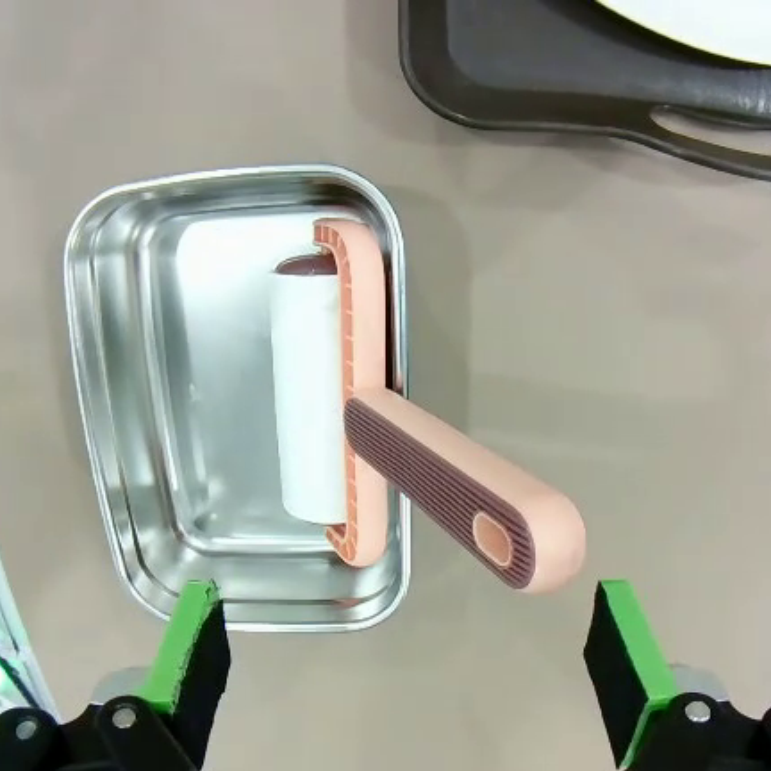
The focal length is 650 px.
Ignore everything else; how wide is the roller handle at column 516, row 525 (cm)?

around 2.5 centimeters

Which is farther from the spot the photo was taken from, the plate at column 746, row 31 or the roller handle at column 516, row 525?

the plate

